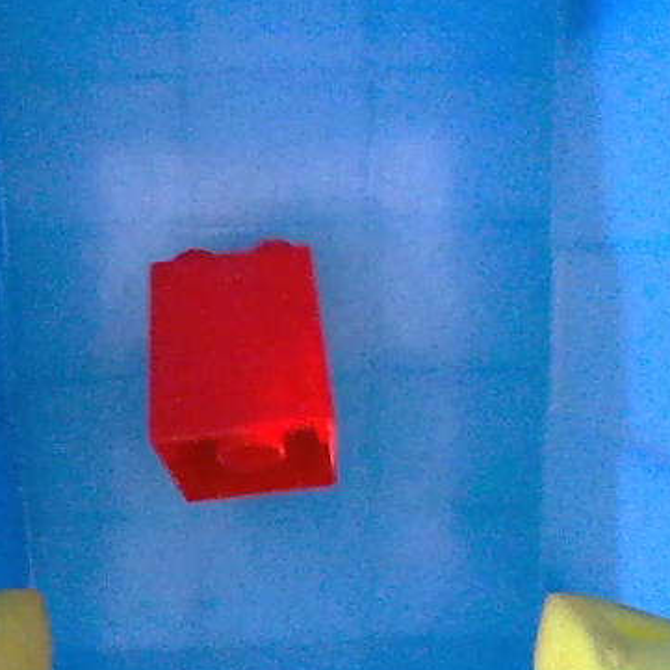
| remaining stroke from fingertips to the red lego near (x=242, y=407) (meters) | 0.044 |
